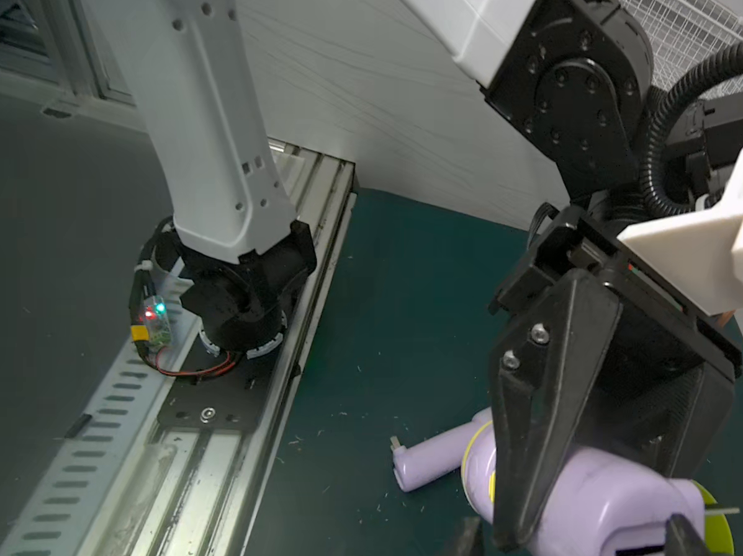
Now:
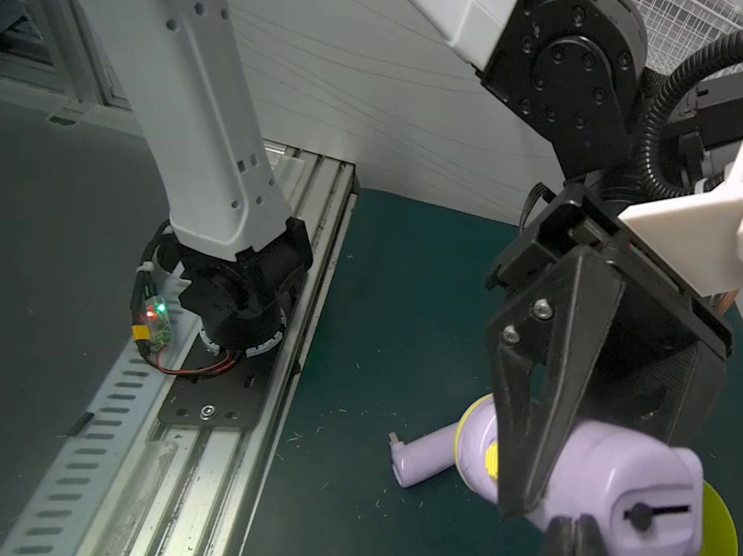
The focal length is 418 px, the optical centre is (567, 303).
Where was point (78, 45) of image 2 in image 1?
[75, 36]
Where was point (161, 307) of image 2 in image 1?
[160, 307]
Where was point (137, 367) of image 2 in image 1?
[135, 368]
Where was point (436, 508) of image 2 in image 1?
[437, 512]
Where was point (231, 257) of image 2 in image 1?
[234, 260]
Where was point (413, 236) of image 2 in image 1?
[414, 237]
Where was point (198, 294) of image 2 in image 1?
[200, 296]
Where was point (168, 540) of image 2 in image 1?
[168, 544]
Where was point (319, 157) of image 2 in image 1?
[319, 155]
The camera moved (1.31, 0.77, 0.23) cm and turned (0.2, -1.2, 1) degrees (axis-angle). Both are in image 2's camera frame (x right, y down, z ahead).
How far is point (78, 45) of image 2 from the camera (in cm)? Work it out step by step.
Match in image 1: (75, 36)
Lens distortion: small, but non-square pixels can throw off triangulation
Depth by eye ≈ 49.4 cm
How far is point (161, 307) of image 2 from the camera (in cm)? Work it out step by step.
Match in image 1: (160, 307)
Lens distortion: small
With the camera's turn undone = (160, 307) rotated by (-0.2, 1.2, -1) degrees = (177, 315)
Disparity in x = 177 - 161 = 16 px
Pixels from centre = 177 - 567 = -390 px
Depth = (focal length * move right - pixels from centre * move ahead) / disparity = (418 * 1.31 - (-390) * 0.23) / 16 = (547.58 - (-89.7)) / 16 = 637.28 / 16 = 39.8 cm
